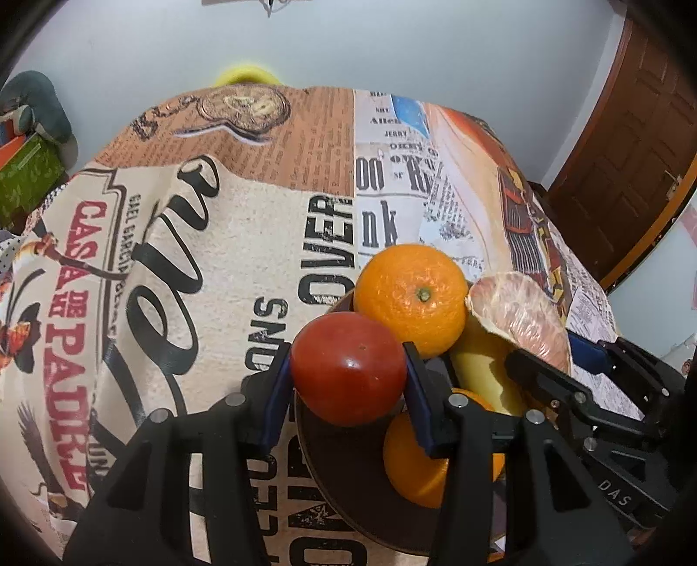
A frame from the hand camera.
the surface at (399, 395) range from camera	0.10m.
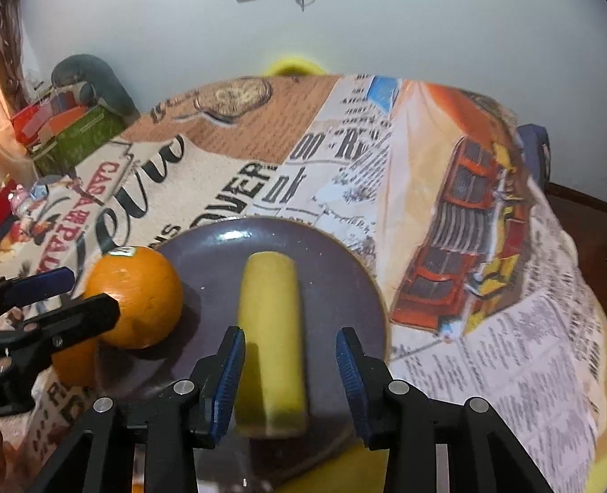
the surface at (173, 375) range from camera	0.15m.
